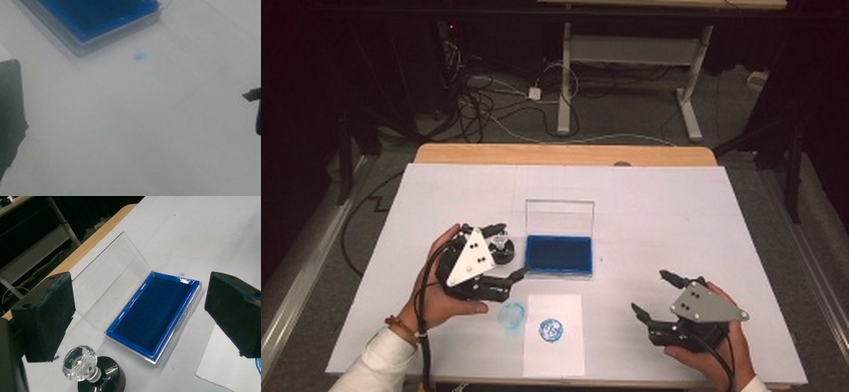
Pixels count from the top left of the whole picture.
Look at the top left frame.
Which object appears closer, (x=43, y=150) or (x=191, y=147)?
(x=43, y=150)

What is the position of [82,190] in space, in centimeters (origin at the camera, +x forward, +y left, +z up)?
(17.6, 2.5, -4.6)

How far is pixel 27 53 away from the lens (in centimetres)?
22.3

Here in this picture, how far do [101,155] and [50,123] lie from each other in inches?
1.33

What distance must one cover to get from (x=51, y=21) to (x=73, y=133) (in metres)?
0.087

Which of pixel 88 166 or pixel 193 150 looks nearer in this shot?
pixel 88 166

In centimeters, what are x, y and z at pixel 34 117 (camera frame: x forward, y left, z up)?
(19.5, 5.5, -1.1)

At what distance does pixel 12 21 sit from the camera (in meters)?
0.237

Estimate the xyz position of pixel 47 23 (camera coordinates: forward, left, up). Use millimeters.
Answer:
(242, 60, 53)

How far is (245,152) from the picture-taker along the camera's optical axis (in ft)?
0.737

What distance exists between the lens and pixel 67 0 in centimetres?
24.6

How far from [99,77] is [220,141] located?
0.087 meters

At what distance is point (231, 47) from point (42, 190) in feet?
0.653

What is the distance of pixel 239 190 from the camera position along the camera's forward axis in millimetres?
205

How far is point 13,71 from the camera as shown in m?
0.090

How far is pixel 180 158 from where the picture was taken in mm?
207

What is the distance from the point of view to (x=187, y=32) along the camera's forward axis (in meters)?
0.288

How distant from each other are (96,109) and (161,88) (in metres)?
0.052

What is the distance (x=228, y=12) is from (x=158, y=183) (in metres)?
0.205

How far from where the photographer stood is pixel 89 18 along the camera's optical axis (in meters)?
0.241
